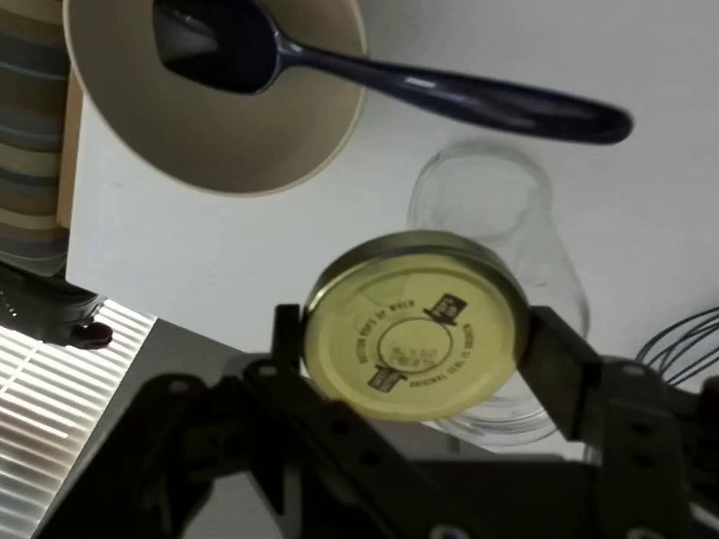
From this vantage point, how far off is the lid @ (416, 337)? Around 15.5cm.
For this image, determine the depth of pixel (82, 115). The depth is 35.8cm.
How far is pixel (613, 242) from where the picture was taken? Estimated at 37.5cm.
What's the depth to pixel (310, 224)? It's 39.3cm away.
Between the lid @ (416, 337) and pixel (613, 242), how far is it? My estimate is 26.9cm.
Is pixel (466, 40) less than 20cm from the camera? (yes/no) no
